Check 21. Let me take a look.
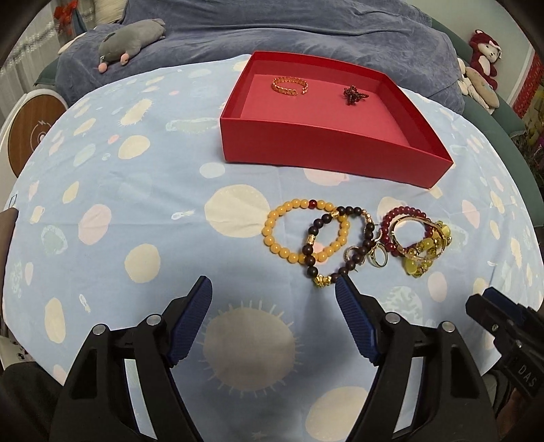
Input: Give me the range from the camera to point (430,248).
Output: By my estimate, point (430,248) is 14.8 cm from the camera.
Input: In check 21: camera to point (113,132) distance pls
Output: Relative to the camera, point (113,132) sits at a depth of 22.0 cm.
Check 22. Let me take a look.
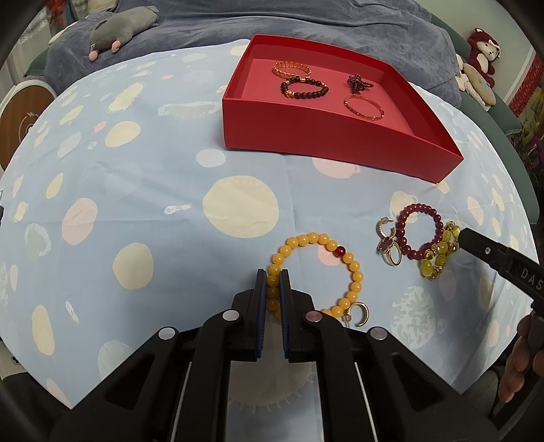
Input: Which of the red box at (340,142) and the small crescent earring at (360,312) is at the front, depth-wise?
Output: In this photo, of the red box at (340,142) and the small crescent earring at (360,312), the one closer to the camera is the small crescent earring.
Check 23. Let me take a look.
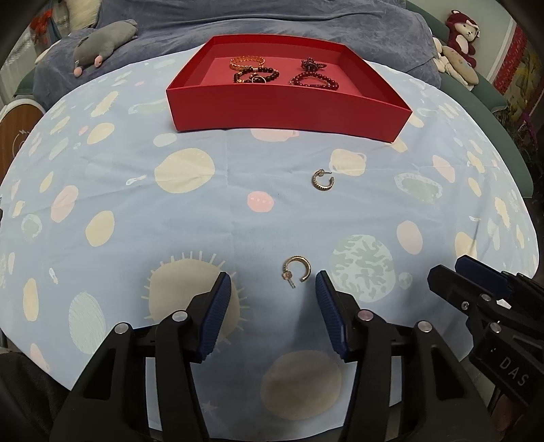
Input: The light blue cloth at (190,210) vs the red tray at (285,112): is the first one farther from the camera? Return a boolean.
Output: false
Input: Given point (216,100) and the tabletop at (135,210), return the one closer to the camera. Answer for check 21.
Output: Of point (216,100) and the tabletop at (135,210), nearest the camera position is the tabletop at (135,210).
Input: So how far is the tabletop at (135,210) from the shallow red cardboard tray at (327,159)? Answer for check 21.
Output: The Euclidean distance from the tabletop at (135,210) to the shallow red cardboard tray at (327,159) measures 18.3 cm.
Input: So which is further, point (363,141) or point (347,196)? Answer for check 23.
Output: For point (363,141) versus point (347,196), the deeper object is point (363,141).
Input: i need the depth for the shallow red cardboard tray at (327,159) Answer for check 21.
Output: The shallow red cardboard tray at (327,159) appears at a camera distance of 18.2 cm.
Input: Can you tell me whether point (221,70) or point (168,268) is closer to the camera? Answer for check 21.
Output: Of point (221,70) and point (168,268), the lower depth value goes to point (168,268).
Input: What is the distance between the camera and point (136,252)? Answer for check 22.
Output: The range from the camera to point (136,252) is 12.3 cm.
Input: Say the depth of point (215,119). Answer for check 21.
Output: Point (215,119) is at a depth of 22.9 cm.
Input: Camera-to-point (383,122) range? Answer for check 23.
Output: From where the picture was taken, point (383,122) is about 17.8 cm away.
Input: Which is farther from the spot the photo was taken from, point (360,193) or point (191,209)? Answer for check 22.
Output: Between point (191,209) and point (360,193), the one that lies farther from the camera is point (360,193).
